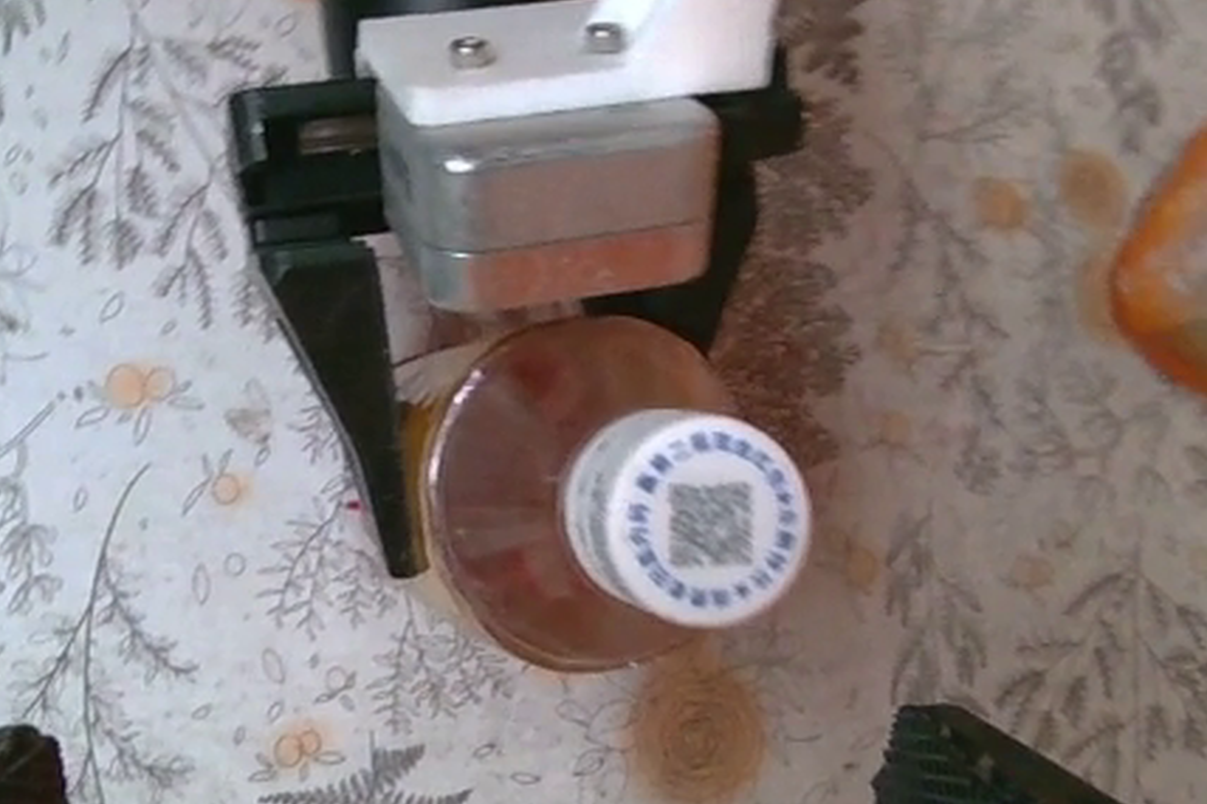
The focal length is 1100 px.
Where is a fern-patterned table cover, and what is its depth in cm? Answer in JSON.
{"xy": [71, 514], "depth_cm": 31.8}
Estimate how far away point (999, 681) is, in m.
0.360
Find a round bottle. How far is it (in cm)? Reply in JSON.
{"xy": [610, 520], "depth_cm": 14.8}
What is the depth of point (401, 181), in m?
0.156
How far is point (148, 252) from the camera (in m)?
0.332
